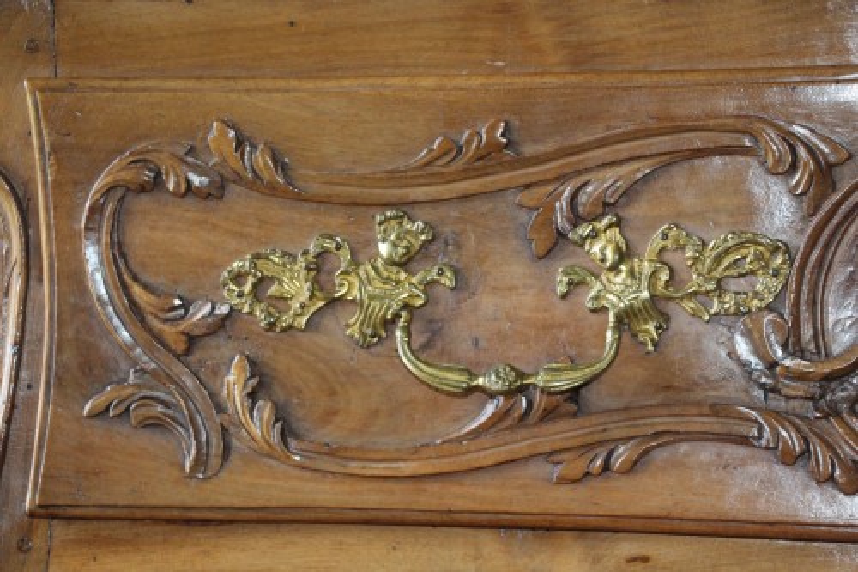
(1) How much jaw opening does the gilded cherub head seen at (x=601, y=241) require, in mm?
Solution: Roughly 24 mm.
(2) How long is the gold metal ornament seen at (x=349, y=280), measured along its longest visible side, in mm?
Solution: Roughly 99 mm.
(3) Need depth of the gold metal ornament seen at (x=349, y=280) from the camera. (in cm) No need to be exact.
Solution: Roughly 82 cm.
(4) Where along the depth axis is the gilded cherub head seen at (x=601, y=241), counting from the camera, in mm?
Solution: Roughly 811 mm.
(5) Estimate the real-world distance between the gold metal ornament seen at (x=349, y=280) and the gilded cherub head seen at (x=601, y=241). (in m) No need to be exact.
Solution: Roughly 0.11 m.
